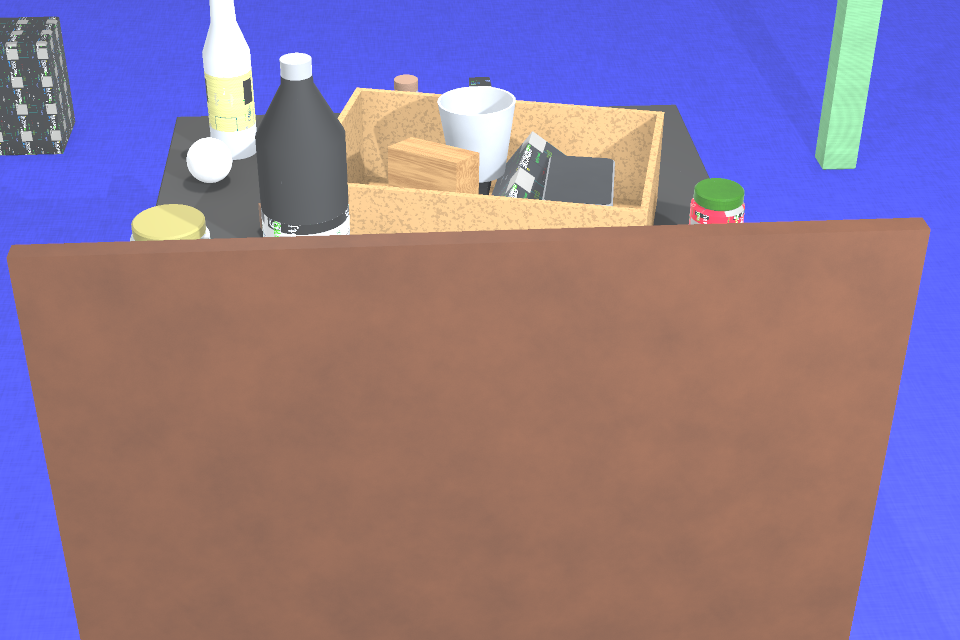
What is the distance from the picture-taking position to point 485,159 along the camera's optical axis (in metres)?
1.698

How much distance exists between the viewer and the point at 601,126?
5.768ft

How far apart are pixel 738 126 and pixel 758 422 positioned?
2.613m

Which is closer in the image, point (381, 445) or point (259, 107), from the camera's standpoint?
point (381, 445)

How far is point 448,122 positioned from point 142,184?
1.930 m

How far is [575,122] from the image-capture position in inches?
69.34

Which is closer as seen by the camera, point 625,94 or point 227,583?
point 227,583

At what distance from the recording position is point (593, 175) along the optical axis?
1.657 meters

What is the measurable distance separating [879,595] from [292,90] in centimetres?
137.8

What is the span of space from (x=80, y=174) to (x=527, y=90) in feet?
3.964

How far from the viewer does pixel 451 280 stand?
114.3 centimetres

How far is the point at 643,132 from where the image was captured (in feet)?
5.750

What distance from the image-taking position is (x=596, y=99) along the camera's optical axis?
388.9cm

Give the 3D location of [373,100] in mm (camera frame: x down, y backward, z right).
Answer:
(-271, -1793, -132)

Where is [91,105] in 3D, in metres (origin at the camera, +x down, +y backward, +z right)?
(-0.566, -3.831, -1.026)

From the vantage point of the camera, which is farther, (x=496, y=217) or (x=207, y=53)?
(x=207, y=53)

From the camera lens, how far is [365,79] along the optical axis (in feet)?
13.093

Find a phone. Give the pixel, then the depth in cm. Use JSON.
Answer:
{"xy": [580, 180], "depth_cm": 164.0}

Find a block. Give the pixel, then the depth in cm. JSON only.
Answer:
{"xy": [433, 167], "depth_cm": 164.7}
